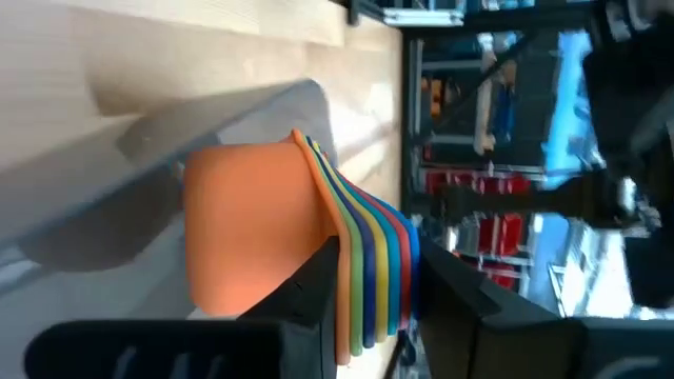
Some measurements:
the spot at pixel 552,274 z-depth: 433.7 centimeters.
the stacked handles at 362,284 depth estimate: 8.5 centimeters.
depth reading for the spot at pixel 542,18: 53.5 centimeters.
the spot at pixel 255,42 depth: 25.2 centimeters.
